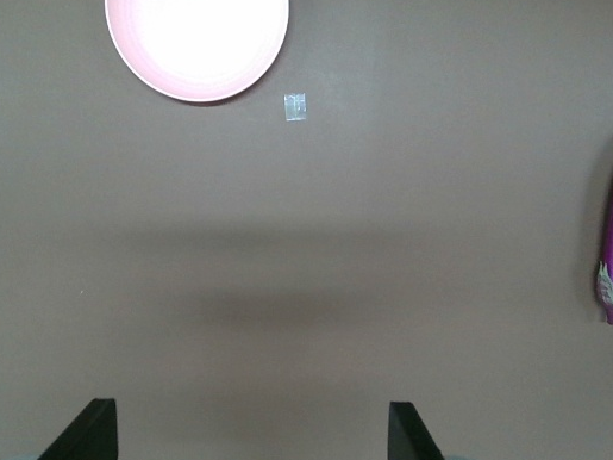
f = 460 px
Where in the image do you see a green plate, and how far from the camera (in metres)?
No green plate in this image.
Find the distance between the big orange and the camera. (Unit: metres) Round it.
No big orange in this image.
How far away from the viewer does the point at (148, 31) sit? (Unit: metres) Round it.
0.51
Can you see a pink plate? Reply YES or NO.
YES.
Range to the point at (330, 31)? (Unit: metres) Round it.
0.53
